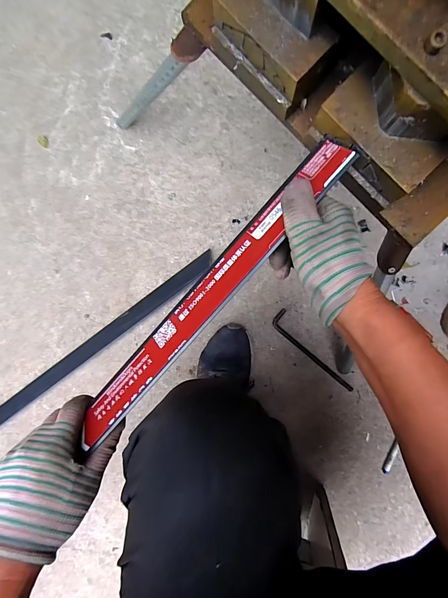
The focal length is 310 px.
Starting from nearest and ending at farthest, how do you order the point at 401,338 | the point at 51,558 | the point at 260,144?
the point at 401,338 → the point at 51,558 → the point at 260,144

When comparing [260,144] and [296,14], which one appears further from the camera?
[260,144]

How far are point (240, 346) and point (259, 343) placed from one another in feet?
0.202

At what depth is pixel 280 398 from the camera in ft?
2.184

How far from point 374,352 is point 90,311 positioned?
0.609 metres

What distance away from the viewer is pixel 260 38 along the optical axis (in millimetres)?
274

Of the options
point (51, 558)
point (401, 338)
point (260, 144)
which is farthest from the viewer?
point (260, 144)

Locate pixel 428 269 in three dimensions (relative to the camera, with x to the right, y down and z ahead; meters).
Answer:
(0.419, -0.061, 0.630)

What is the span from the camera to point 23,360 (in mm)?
710

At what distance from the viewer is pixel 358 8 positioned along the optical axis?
0.210 metres

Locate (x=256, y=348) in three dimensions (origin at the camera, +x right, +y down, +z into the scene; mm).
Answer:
(71, 106, 665)

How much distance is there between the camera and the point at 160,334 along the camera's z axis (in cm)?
31.3

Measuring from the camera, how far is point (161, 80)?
1.493 ft

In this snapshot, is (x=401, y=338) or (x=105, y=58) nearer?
(x=401, y=338)

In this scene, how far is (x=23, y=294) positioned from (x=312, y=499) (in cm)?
78.9

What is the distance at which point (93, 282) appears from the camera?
688mm

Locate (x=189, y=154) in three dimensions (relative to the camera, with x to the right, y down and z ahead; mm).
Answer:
(-75, -313, 668)

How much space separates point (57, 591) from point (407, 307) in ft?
3.339

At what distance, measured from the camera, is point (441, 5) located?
0.671 feet

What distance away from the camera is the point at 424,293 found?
63.3cm

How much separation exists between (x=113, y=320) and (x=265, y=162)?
0.473m

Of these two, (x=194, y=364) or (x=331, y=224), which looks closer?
(x=331, y=224)

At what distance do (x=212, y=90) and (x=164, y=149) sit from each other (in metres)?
0.160
